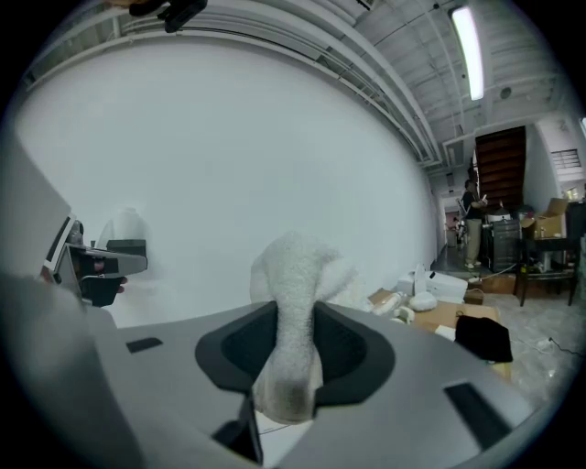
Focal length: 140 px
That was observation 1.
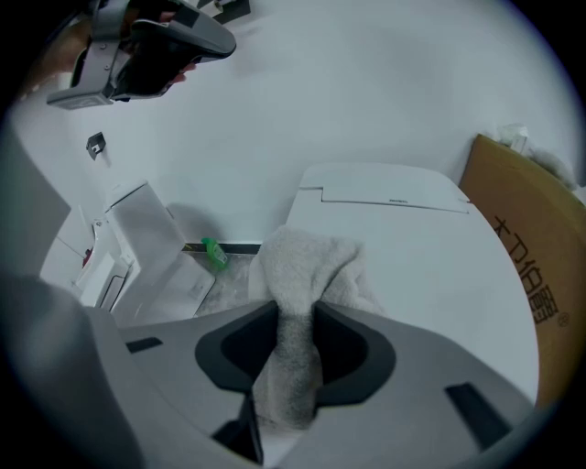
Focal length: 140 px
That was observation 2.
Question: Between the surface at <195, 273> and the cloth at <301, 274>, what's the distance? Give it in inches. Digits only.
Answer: 29.8

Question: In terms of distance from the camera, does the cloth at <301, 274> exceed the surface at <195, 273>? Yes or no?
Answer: No

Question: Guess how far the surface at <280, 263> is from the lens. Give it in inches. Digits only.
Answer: 4.3

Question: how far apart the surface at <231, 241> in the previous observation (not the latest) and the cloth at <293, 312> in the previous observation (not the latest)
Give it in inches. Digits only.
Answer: 17.1

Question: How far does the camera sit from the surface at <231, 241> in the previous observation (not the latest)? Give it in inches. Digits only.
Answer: 18.3

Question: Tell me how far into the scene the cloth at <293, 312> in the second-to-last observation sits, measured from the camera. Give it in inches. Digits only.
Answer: 3.8

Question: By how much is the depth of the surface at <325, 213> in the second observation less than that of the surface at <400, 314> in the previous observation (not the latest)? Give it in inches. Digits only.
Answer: 13.9

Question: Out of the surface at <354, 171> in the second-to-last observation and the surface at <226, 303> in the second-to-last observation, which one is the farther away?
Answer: surface at <354, 171> in the second-to-last observation

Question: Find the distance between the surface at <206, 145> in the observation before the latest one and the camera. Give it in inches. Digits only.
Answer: 16.6

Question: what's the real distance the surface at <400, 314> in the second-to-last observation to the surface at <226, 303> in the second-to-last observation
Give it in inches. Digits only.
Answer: 32.5

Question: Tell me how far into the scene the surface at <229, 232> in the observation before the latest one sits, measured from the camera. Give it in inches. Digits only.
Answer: 18.2

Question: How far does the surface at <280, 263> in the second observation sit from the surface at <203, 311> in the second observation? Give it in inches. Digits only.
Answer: 30.3

